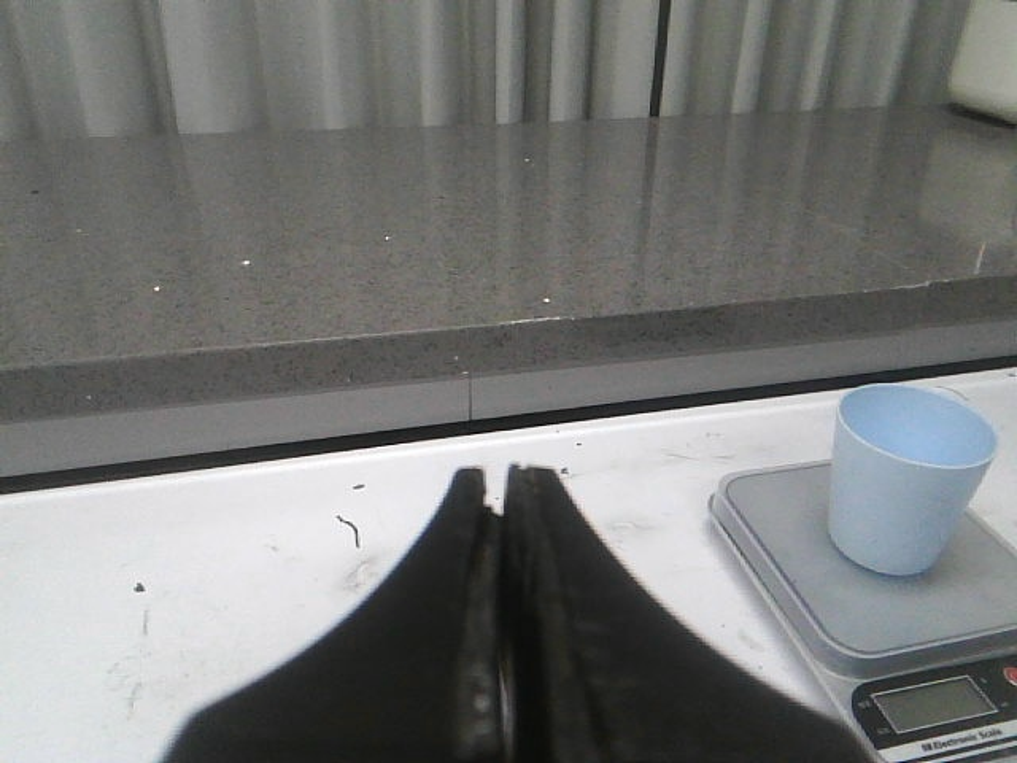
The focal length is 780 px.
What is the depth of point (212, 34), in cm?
102.7
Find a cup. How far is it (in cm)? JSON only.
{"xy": [895, 531], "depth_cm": 40.1}
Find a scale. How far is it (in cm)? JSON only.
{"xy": [912, 655], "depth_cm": 38.3}
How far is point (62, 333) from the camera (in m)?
0.545
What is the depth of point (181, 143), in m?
1.016
